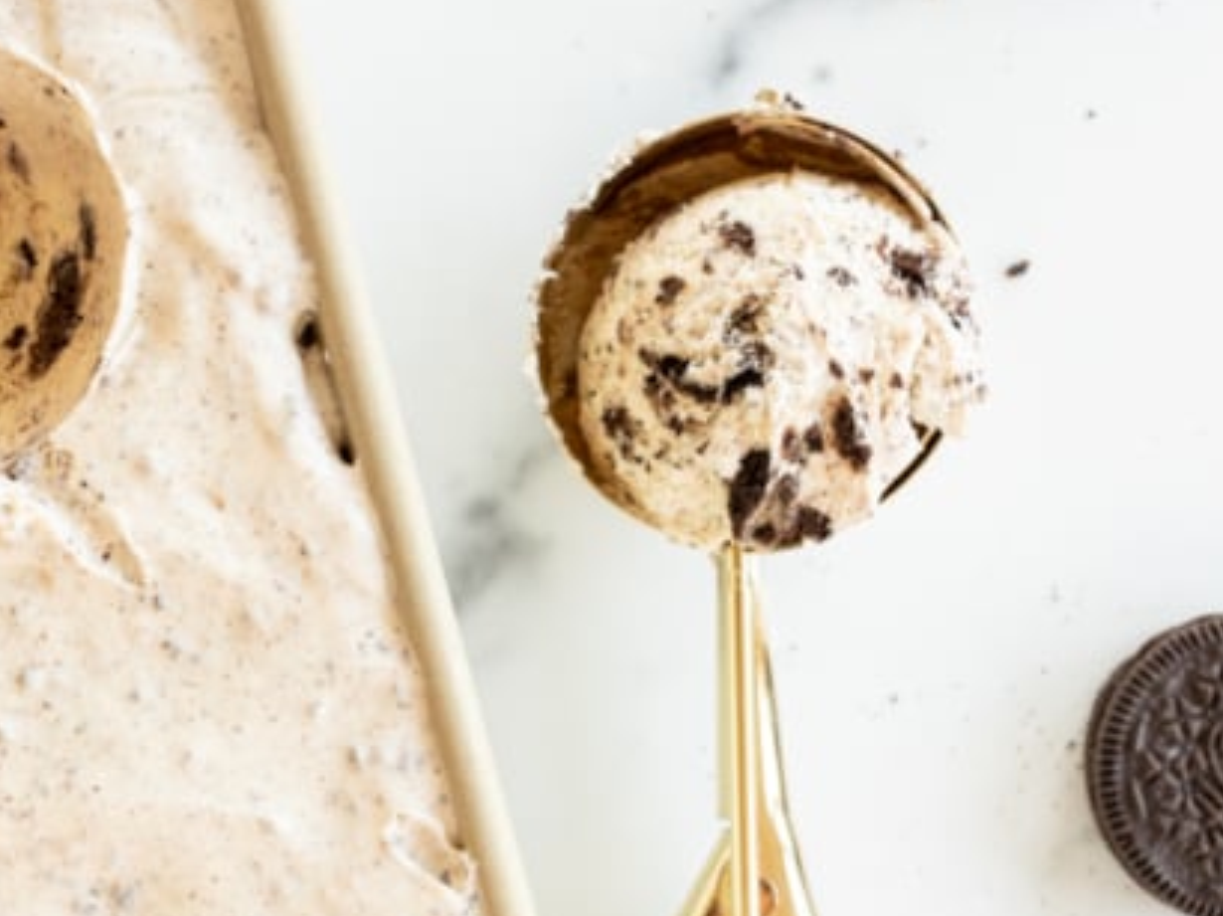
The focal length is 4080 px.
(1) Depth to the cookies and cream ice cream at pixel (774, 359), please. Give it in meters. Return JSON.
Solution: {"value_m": 0.520}
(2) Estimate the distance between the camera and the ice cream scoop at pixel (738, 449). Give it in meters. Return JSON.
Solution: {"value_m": 0.525}
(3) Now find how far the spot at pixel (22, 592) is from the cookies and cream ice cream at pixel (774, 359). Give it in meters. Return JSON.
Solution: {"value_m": 0.101}
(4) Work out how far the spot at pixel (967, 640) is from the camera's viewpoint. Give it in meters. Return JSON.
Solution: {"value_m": 0.584}
